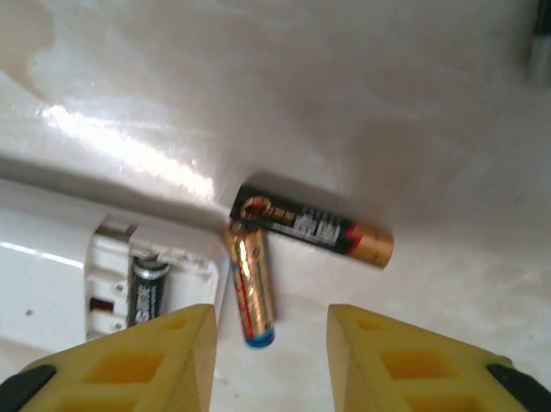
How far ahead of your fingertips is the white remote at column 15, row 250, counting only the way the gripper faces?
Still 1.9 centimeters.
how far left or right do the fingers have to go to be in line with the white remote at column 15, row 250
6.9 centimeters left, approximately.
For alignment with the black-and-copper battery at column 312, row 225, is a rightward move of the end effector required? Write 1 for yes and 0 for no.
1
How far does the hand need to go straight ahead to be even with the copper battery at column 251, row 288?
Approx. 2.1 centimeters.
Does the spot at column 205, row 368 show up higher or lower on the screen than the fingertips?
In the image, the spot at column 205, row 368 appears lower than the fingertips.
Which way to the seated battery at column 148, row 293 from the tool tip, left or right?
I'm going with left.
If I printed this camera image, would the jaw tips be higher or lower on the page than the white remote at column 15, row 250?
The jaw tips are lower in the camera image.
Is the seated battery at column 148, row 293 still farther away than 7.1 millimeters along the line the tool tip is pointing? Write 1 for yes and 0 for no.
1
